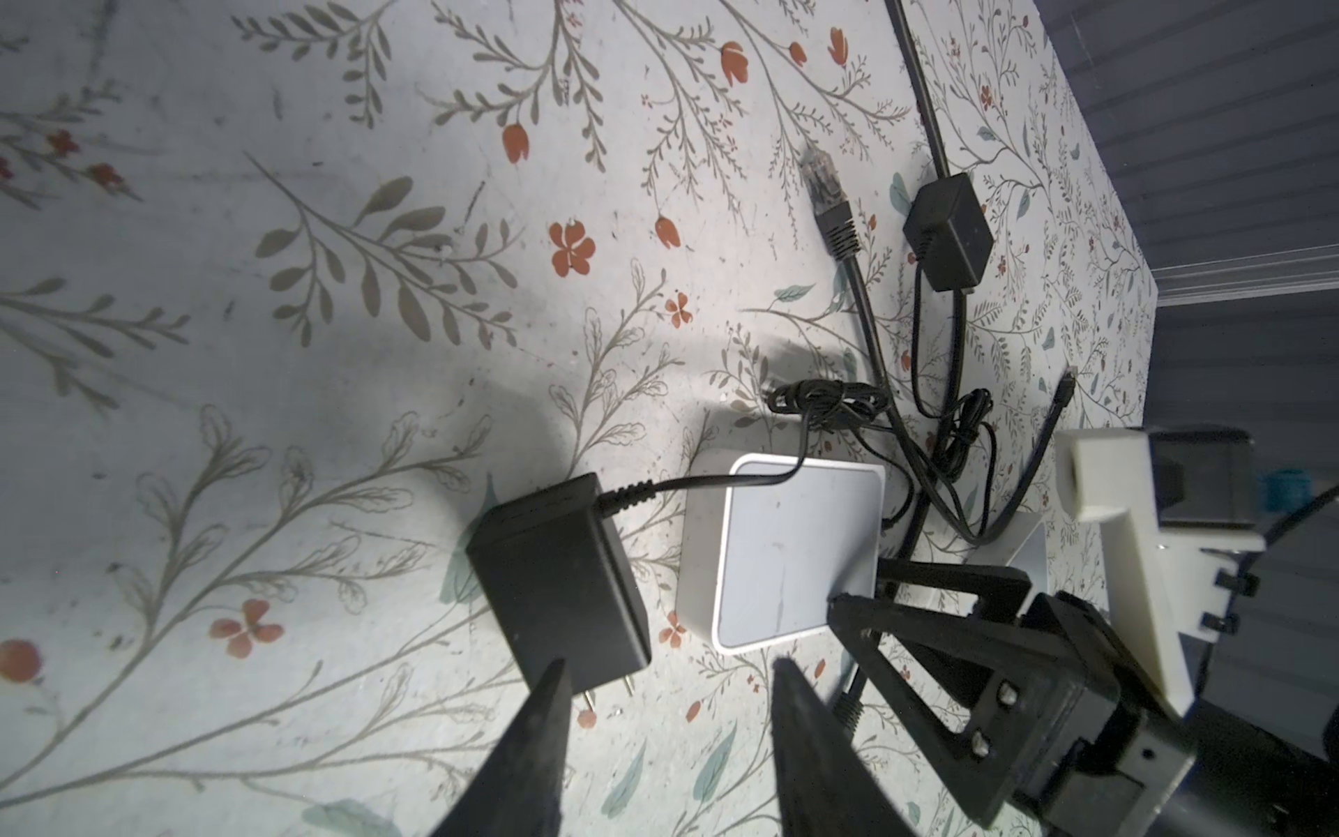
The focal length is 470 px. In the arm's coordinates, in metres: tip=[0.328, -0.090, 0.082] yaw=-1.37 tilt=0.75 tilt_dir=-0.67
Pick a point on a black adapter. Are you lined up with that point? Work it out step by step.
Black adapter: at (946, 228)
Spot straight below the gripper: (585, 624)
Offset right in the picture ≈ 0.212 m
Offset up in the picture ≈ 0.144 m
Picture right, in the arm's axes = (cos(yaw), sin(yaw)) = (cos(-1.37), sin(-1.37)) = (0.199, -0.980)
Picture up, in the arm's axes = (-sin(yaw), cos(yaw)) = (0.980, 0.199)
Move = offset right × picture right + offset up × picture up = 0.212 × (0.199, -0.980) + 0.144 × (0.980, 0.199) = (0.183, -0.179) m
New position = tip + move = (0.328, -0.090) + (0.183, -0.179) = (0.511, -0.269) m
Distance to move = √(0.183² + (-0.179)²) = 0.256 m
Lined up (within 0.02 m)? 0.256 ≥ 0.02, so no
